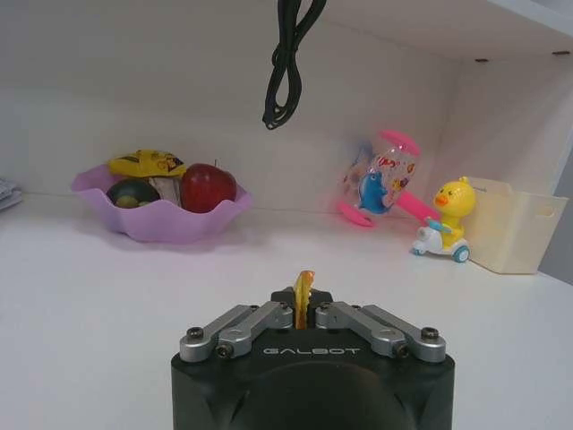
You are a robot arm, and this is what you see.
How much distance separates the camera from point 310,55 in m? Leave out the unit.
0.576

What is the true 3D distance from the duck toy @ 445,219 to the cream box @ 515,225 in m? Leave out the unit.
0.090

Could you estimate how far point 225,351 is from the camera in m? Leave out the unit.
0.120

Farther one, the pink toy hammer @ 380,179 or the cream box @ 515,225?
pink toy hammer

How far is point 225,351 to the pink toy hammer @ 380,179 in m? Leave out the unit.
0.524

